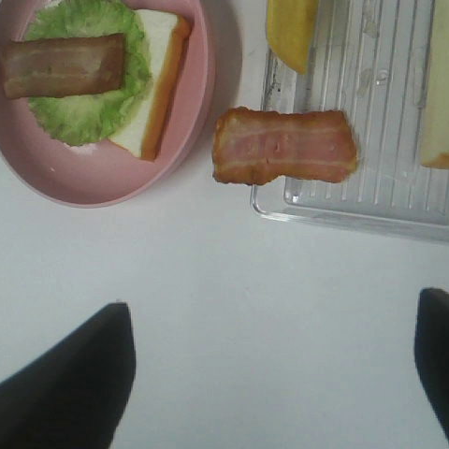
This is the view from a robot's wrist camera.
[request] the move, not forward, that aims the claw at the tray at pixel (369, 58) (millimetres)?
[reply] right by 73; up by 53
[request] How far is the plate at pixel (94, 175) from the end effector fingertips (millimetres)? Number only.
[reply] 290
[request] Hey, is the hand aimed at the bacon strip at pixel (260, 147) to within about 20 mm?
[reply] Yep
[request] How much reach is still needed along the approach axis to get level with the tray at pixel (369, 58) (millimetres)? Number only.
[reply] 224
